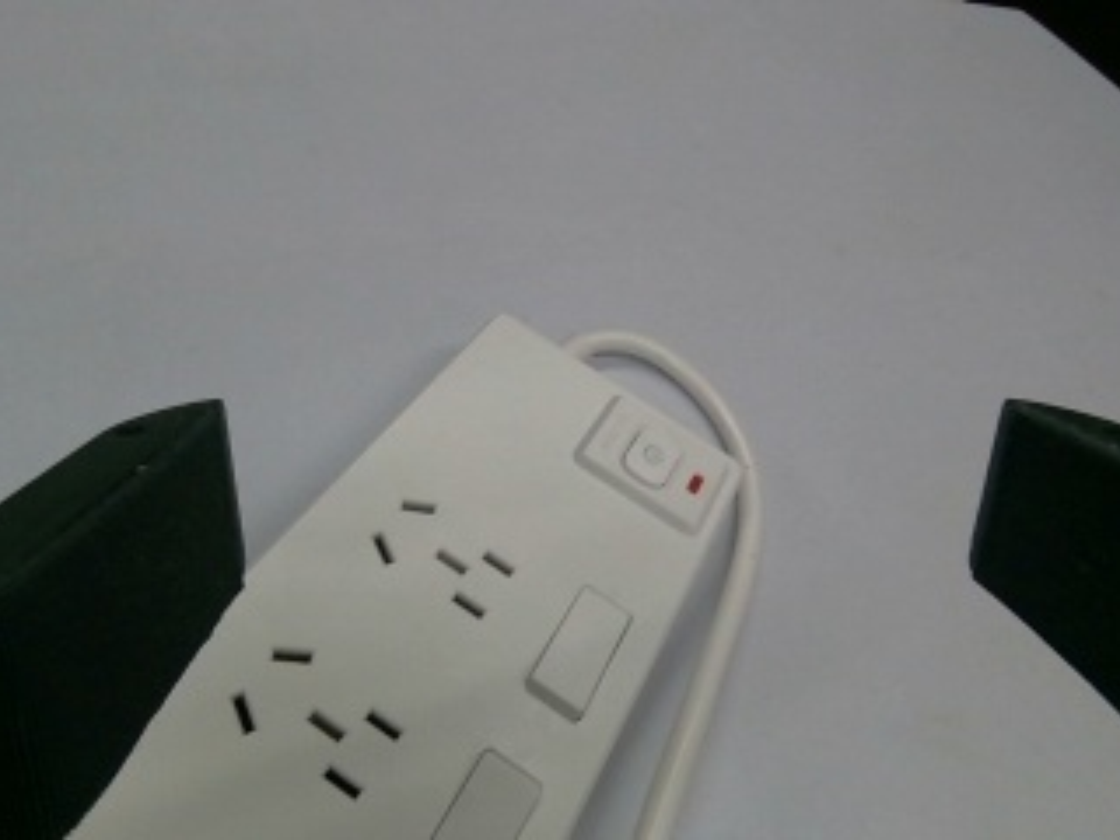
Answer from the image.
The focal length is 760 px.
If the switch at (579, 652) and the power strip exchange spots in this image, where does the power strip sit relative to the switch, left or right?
Right.

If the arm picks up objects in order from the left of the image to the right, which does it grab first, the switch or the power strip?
The power strip.

